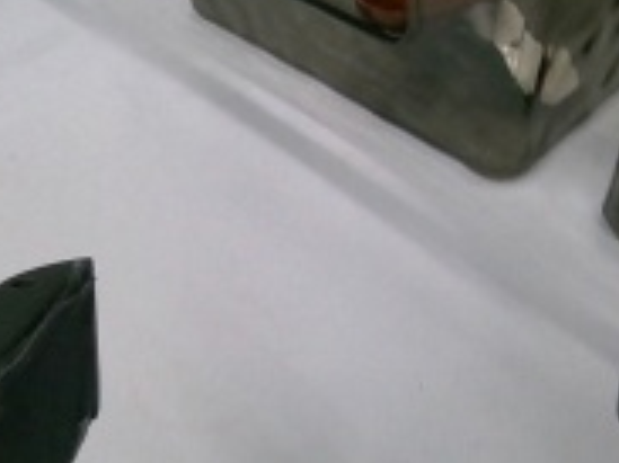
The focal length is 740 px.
- Along the viewing direction, how far away is the point at (559, 451)? Answer in mm. Roughly is fine. Number only.
= 155
- Need to know the nearer one: the point at (519, 180) or the point at (410, 441).
= point at (410, 441)
- what is distance of the point at (424, 228) to the camera
Answer in mm. Roughly is fine. Number only.
= 199
- what is distance of the point at (255, 241) to the camera
Answer in mm. Roughly is fine. Number only.
= 202
- From the camera, how far is the point at (468, 194)? Answer in mm. Roughly is fine. Number only.
= 205
- how far away is the point at (407, 35) from the camera in this shot
Answer in mm. Roughly is fine. Number only.
= 195
- What's the straight distance from the point at (468, 194) over to the point at (410, 441)? Answer in mm. Roughly is fine. Number only.
= 75
